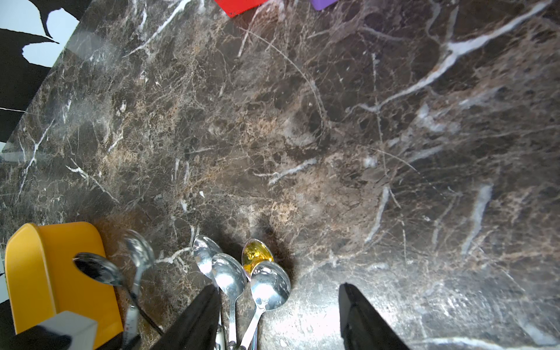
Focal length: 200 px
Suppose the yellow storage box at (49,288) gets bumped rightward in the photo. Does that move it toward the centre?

yes

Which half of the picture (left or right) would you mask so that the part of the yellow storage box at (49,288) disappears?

left

